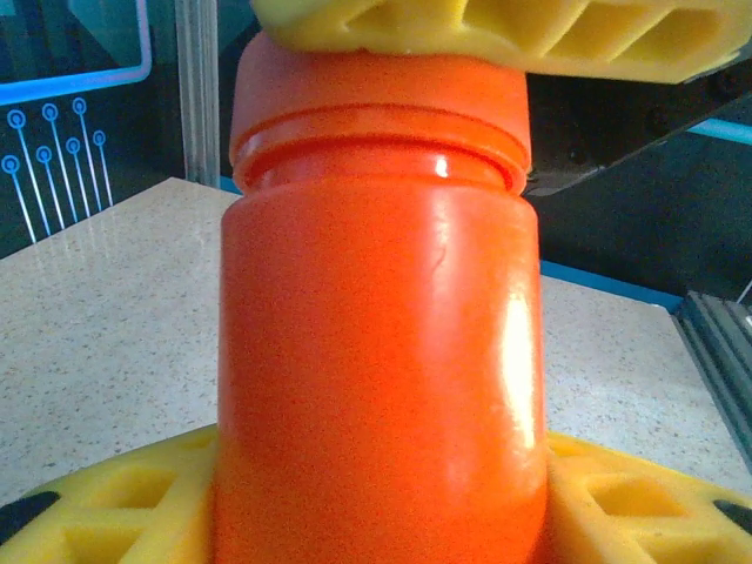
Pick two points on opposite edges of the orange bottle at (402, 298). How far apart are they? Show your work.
Real size: about 4.5 cm
Edge pixels: (221, 298), (541, 298)
Apparent size = 541 - 221 = 320 px
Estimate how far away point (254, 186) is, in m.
0.067
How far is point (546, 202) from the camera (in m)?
0.609
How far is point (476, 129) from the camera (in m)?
0.058
